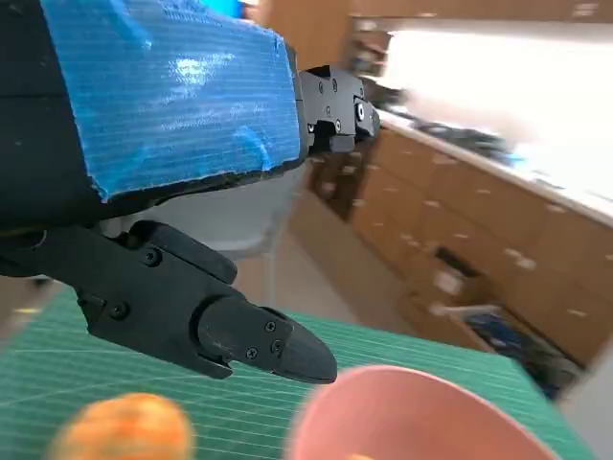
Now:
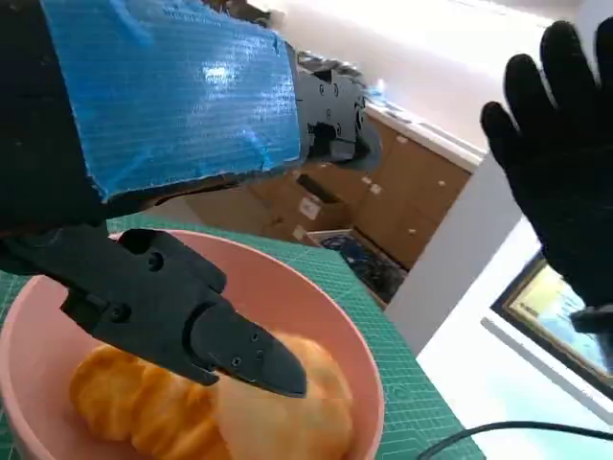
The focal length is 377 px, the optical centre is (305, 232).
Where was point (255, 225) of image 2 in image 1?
[388, 297]
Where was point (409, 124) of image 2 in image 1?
[562, 190]
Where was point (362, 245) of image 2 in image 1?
[513, 326]
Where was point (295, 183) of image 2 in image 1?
[431, 255]
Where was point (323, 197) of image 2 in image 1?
[466, 272]
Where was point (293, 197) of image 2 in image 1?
[428, 270]
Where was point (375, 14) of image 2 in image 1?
[514, 80]
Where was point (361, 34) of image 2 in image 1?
[499, 101]
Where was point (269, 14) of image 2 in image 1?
[400, 92]
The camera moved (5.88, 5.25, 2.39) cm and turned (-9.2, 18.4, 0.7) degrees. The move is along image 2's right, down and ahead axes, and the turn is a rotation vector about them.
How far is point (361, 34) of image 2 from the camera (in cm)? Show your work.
Match in image 1: (499, 101)
Lens distortion: small
Without the rotation = (499, 101) rotated by (9.2, -18.4, -0.7) degrees = (369, 45)
Shift in y = 45 − 34 = 11 px
Pixels from centre = 45 − 232 = -187 px
Depth = (focal length × move down − pixels from centre × move ahead) / shift = (377 × 5.25 − (-187) × 2.39) / 11 = (1979.25 − (-446.93)) / 11 = 2426.18 / 11 = 220.6 cm
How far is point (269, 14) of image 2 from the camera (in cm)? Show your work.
Match in image 1: (400, 92)
Lens distortion: small
Without the rotation = (400, 92) rotated by (9.2, -18.4, -0.7) degrees = (277, 23)
Shift in y = 23 − 14 = 9 px, too small to triangulate
Depth by eye ≈ 269.0 cm
